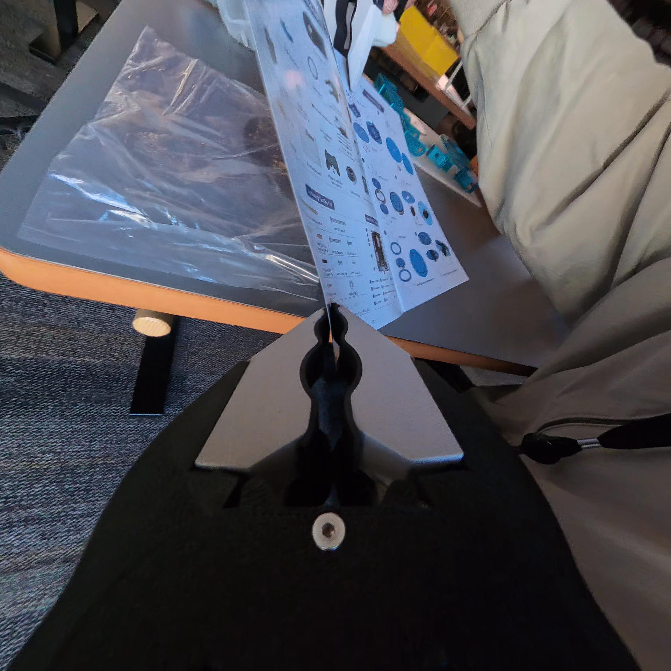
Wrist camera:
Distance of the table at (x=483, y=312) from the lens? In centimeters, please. 43.1
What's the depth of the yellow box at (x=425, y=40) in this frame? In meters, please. 1.362
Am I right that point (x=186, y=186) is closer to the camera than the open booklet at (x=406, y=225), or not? Yes
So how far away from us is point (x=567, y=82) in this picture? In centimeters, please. 29.1
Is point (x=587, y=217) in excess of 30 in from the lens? No
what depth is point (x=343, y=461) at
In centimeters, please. 30.7
